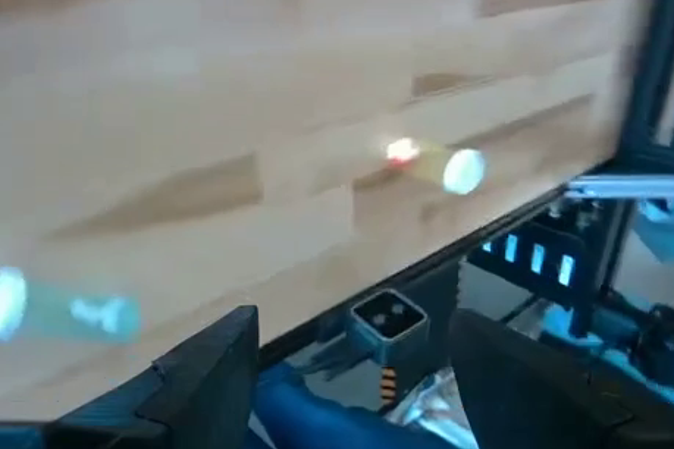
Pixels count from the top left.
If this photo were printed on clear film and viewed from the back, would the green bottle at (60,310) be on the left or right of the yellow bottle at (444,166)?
right
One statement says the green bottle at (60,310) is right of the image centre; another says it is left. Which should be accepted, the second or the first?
the second
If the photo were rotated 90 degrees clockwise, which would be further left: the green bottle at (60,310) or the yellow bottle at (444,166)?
the green bottle
